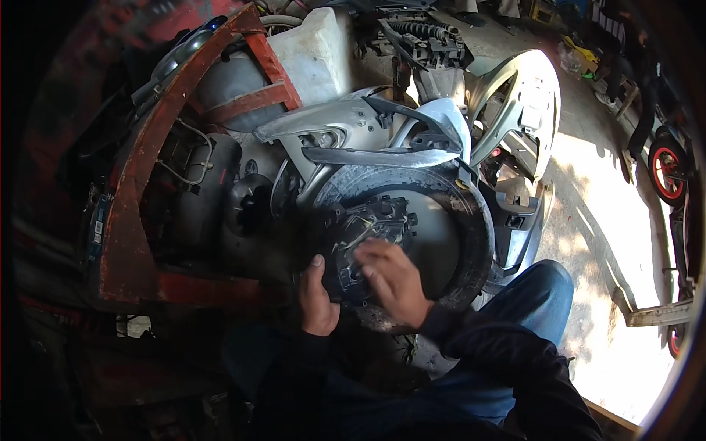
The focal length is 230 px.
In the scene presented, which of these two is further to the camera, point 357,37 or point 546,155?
point 357,37

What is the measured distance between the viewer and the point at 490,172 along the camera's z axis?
0.764 meters

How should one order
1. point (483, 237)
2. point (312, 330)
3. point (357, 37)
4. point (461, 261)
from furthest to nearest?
point (357, 37) > point (461, 261) > point (483, 237) > point (312, 330)

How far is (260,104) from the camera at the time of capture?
0.751m

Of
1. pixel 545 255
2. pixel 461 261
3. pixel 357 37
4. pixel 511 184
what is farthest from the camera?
pixel 357 37

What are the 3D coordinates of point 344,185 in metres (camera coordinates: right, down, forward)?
(-0.034, -0.116, 0.610)

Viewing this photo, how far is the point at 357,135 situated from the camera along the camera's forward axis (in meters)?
0.699

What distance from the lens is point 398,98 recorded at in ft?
2.930

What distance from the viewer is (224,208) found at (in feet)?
2.599

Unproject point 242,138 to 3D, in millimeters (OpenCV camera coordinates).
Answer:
(-596, -466, 1008)

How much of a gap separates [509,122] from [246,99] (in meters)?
0.941

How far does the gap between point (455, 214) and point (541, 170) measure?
1.451 ft

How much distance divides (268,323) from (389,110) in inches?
30.37

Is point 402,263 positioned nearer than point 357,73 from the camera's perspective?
Yes

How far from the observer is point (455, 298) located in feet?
1.689

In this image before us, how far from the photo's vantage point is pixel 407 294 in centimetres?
30.2

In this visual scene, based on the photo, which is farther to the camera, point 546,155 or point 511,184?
point 511,184

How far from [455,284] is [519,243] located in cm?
27.9

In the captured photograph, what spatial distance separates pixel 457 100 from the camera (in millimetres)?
596

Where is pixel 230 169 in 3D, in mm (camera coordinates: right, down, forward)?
(-504, -233, 776)

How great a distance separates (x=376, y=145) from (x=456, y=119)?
29.1cm

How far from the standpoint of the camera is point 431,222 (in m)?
0.655

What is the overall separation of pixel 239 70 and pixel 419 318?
3.302 ft
